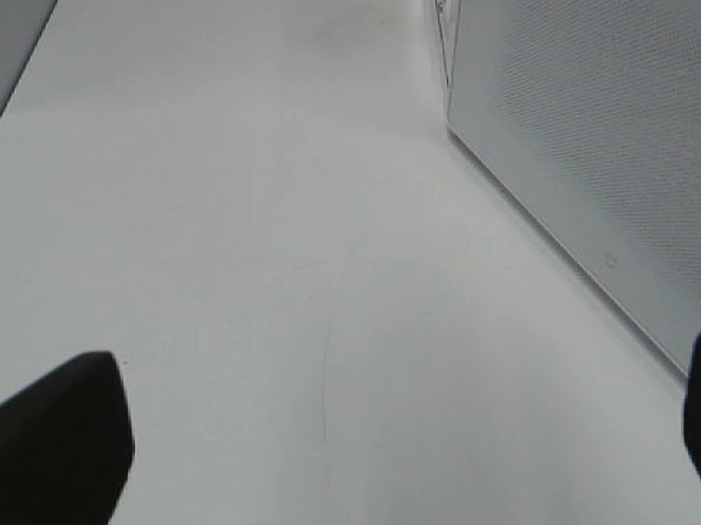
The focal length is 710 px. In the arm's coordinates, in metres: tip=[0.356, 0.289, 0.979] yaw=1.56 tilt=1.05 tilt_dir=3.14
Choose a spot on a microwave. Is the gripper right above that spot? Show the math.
Microwave: at (662, 92)
Going straight down, the gripper lands: below the image
Gap right in the image: about 0.127 m
Gap up in the image: about 0.228 m
Image right, in the arm's axes = (cos(yaw), sin(yaw)) = (cos(1.56), sin(1.56)) = (0.011, 1.000)
Image up, in the arm's axes = (-sin(yaw), cos(yaw)) = (-1.000, 0.011)
Move = gap right * image right + gap up * image up = 0.127 * (0.011, 1.000) + 0.228 * (-1.000, 0.011) = (-0.227, 0.130) m
Target = tip + move = (0.356, 0.289) + (-0.227, 0.130) = (0.129, 0.419) m
Length of the move = sqrt((-0.227)^2 + 0.130^2) = 0.262 m
Lined up (within 0.02 m)? 0.262 >= 0.02, so no
